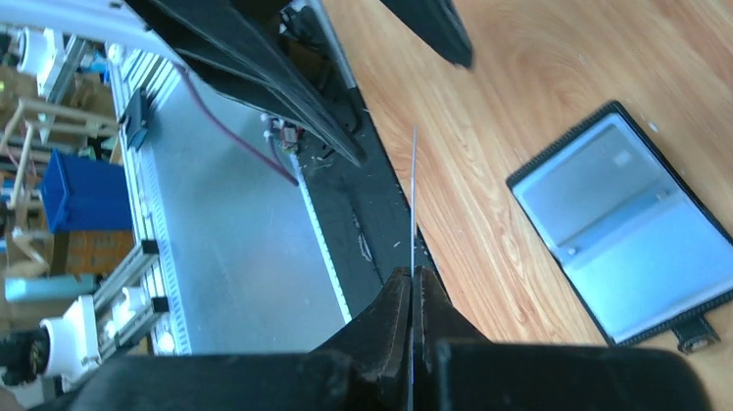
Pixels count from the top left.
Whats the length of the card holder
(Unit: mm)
174 mm
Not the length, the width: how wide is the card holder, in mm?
103 mm
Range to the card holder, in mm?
285 mm
